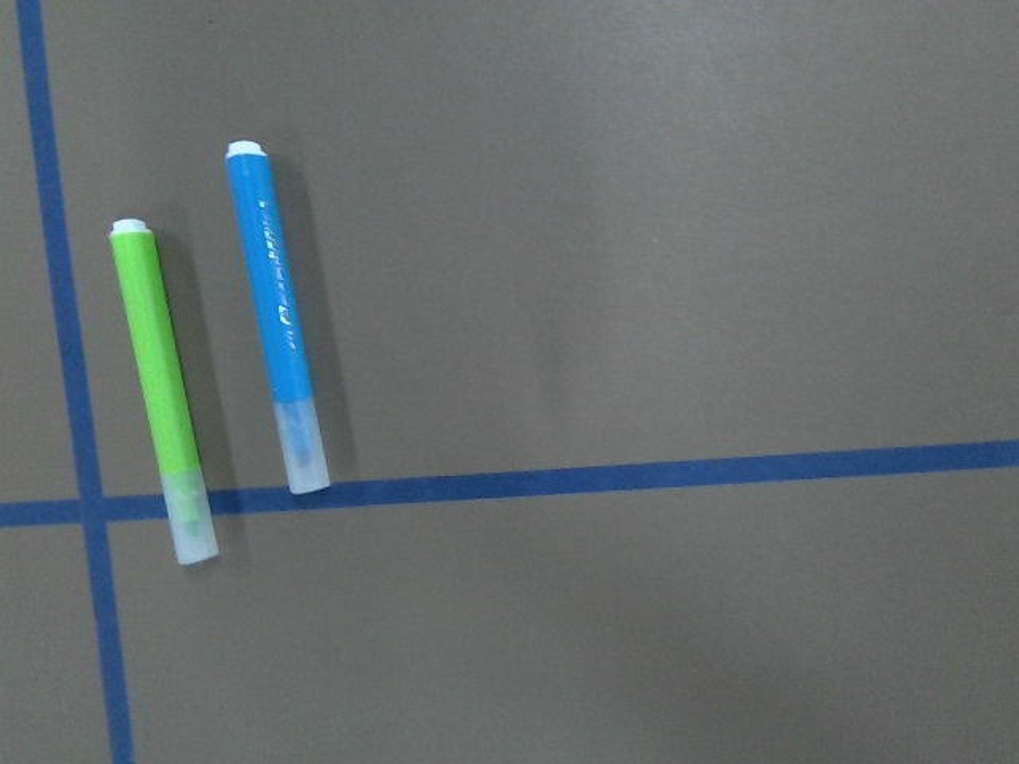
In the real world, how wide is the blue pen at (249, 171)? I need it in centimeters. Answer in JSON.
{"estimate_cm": 1.4}
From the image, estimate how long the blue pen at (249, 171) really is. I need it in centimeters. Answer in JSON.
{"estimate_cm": 13.3}
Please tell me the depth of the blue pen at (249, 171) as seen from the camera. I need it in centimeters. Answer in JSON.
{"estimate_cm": 26.8}
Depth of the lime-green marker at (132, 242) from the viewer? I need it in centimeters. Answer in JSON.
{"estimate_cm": 27.5}
